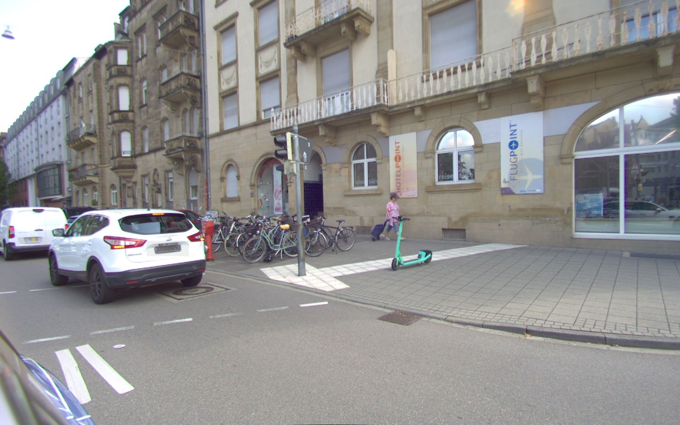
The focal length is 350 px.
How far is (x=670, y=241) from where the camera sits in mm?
8060

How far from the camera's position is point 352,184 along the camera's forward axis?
1436 centimetres

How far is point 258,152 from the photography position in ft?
58.9

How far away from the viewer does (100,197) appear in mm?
33516

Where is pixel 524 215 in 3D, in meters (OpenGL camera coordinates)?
(5.40, -0.12, -10.03)

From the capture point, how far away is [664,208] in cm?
1184

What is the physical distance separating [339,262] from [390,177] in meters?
5.04

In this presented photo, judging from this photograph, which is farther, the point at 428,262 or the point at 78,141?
the point at 78,141

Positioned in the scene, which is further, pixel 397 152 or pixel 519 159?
pixel 397 152

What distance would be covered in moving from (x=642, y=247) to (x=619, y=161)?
6.92 ft

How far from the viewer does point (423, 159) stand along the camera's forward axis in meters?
12.0

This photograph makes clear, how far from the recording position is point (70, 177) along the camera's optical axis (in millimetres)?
36697

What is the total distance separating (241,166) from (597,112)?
15.4 meters

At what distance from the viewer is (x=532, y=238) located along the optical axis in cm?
993

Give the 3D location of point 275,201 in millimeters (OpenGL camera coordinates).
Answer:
(-3320, 527, -19621)

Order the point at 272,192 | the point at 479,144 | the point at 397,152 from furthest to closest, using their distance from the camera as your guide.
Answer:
the point at 272,192, the point at 397,152, the point at 479,144

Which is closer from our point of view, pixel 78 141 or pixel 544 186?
pixel 544 186

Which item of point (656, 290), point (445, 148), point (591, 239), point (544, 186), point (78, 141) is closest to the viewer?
point (656, 290)

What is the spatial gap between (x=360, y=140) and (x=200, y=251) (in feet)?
29.5

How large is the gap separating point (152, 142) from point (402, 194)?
21651 mm

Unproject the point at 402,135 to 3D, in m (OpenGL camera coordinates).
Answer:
(2.38, 2.60, -12.50)

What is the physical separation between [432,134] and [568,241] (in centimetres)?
500

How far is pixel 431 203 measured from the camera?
11.9m
